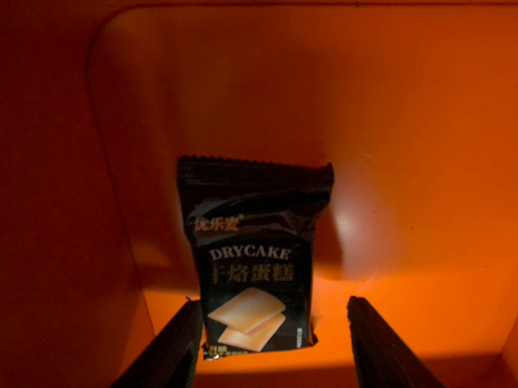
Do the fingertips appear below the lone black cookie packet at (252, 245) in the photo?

Yes.

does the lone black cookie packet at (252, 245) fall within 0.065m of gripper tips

Yes.

